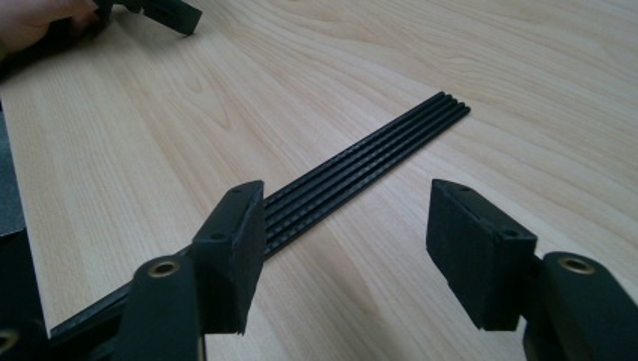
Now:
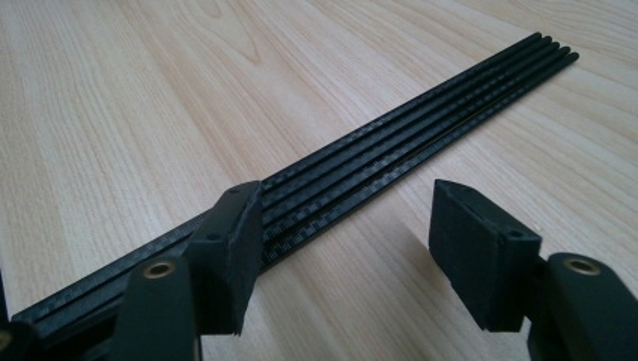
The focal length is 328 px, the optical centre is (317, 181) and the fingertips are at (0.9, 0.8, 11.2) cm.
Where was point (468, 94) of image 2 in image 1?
[387, 143]
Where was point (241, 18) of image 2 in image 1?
[217, 92]
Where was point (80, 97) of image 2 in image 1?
[95, 164]
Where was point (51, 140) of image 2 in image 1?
[74, 199]
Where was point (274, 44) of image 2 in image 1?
[241, 112]
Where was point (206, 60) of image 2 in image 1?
[189, 129]
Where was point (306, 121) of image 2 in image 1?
[262, 173]
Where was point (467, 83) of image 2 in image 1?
[387, 134]
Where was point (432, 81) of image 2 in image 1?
[359, 135]
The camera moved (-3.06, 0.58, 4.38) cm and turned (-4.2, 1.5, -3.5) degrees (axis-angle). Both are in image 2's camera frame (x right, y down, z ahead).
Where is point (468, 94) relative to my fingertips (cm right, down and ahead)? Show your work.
Same point in image 1: (387, 143)
Lens distortion: small
Corrected for the turn = (387, 143) rotated by (4.2, -1.5, 3.5) degrees = (382, 123)
Disparity in x = 382 − 468 = -86 px
Pixels from centre = 382 − 317 = 65 px
Depth = (focal length × move right − pixels from centre × move ahead) ÷ disparity = (328 × (-3.06) − 65 × 4.38) ÷ (-86) = (-1003.68 − 284.7) ÷ (-86) = -1288.38 ÷ (-86) = 15.0 cm
Right of the camera = (x − centre x) × depth ÷ focal length = (468 − 317) × 15.0 ÷ 328 = 6.9 cm
Down from the camera = (y − centre y) × depth ÷ focal length = (94 − 181) × 15.0 ÷ 328 = -4.0 cm
From the fingertips = (right, down, depth) − fingertips = (6.9, -4.0, 15.0) − (0.9, 0.8, 11.2) = (6.0, -4.8, 3.8) cm
Between the fingers? no
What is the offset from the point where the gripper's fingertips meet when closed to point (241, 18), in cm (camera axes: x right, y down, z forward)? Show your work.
Same point in image 1: (217, 92)
Lens distortion: small
Corrected for the turn = (217, 92) rotated by (4.2, -1.5, 3.5) degrees = (212, 58)
Disparity in y = 58 − 18 = 40 px
Pixels from centre = 58 − 181 = -123 px
Depth = (focal length × move down − pixels from centre × move ahead) ÷ disparity = (328 × 0.58 − (-123) × 4.38) ÷ 40 = (190.24 − (-538.74)) ÷ 40 = 728.98 ÷ 40 = 18.2 cm
Right of the camera = (x − centre x) × depth ÷ focal length = (241 − 317) × 18.2 ÷ 328 = -4.2 cm
Down from the camera = (y − centre y) × depth ÷ focal length = (18 − 181) × 18.2 ÷ 328 = -9.0 cm
From the fingertips = (right, down, depth) − fingertips = (-4.2, -9.0, 18.2) − (0.9, 0.8, 11.2) = (-5.1, -9.8, 7.0) cm
Between the fingers? no
